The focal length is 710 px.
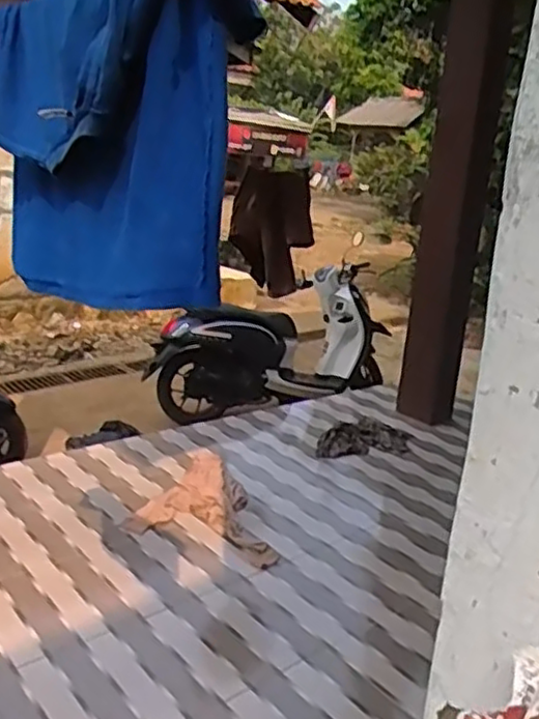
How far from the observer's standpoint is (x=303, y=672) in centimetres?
229.1

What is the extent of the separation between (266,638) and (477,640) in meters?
2.095

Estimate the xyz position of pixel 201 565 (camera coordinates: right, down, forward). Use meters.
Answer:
(-0.270, 0.804, 2.855)

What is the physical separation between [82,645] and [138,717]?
0.387m

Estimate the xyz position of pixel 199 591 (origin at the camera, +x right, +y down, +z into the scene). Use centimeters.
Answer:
(-26.1, 84.8, 268.2)

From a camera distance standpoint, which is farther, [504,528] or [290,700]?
[290,700]

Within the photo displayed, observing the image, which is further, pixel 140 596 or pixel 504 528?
pixel 140 596

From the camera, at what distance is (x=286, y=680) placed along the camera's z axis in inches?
88.80

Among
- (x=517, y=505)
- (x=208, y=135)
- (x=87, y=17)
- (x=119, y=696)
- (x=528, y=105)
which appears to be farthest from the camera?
(x=119, y=696)

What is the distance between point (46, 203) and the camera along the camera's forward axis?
0.970m

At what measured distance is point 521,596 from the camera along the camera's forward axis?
17.65 inches

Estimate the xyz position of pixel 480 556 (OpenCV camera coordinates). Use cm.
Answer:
(13.2, 12.3, 46.6)

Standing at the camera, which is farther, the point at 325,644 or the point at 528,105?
the point at 325,644

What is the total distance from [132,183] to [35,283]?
0.324m

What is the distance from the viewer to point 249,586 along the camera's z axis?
8.932 feet

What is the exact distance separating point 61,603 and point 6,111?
6.664 feet

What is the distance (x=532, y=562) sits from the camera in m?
0.439

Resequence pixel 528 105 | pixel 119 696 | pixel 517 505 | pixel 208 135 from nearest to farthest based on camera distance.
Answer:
pixel 528 105 → pixel 517 505 → pixel 208 135 → pixel 119 696

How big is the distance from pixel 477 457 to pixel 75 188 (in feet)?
2.035

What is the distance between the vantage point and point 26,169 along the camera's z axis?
957mm

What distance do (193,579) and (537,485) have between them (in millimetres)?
2476

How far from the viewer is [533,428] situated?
0.426m

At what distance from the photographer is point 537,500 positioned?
431 mm
